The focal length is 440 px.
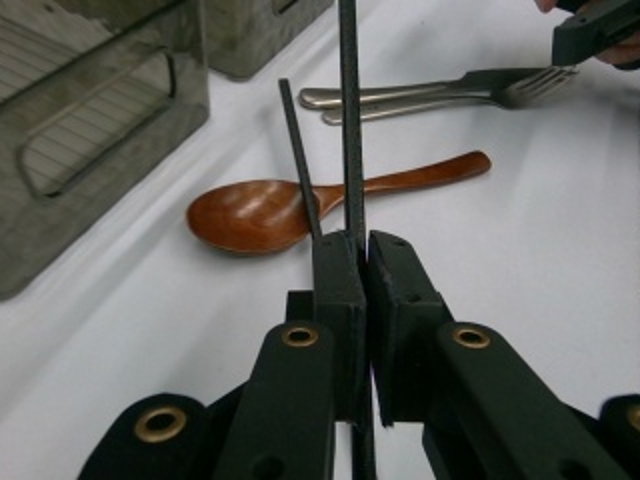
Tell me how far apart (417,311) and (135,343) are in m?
0.141

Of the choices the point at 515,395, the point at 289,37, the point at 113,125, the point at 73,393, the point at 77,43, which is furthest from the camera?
the point at 289,37

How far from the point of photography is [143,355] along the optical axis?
174 millimetres

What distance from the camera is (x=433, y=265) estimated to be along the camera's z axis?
0.221m

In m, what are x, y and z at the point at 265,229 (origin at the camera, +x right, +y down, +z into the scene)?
(-0.025, -0.005, 0.201)

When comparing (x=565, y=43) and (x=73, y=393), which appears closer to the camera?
(x=73, y=393)

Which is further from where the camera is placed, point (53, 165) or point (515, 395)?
point (53, 165)

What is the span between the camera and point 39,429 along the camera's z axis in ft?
0.503

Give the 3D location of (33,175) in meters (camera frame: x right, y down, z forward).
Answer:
(-0.105, -0.024, 0.158)

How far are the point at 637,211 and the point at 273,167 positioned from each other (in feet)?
0.738

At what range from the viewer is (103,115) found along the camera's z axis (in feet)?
0.716

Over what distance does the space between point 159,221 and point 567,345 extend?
205 millimetres

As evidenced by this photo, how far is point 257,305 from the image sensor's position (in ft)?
0.635

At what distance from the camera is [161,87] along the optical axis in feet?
0.690

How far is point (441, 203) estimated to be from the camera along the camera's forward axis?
0.808 ft

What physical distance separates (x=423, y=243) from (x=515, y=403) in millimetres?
176

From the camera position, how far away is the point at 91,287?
0.187m
